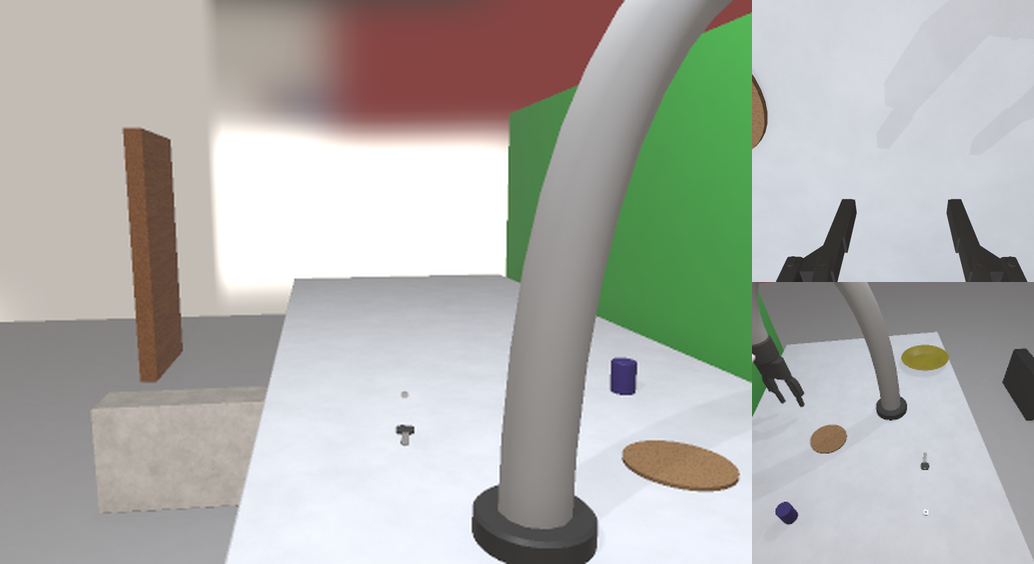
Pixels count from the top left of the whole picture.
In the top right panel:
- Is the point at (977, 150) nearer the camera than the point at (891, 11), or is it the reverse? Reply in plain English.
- The point at (891, 11), it seems.
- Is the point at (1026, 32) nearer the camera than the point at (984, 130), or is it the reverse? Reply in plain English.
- The point at (1026, 32), it seems.
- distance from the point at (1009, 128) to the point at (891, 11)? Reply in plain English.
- Estimated: 10.7 cm.
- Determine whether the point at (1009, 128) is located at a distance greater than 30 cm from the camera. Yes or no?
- no
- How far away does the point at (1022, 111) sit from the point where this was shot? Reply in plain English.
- I'd say 14.7 cm.
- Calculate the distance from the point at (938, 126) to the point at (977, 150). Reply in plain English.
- Somewhere around 3.6 cm.
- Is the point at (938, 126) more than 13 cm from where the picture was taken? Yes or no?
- yes
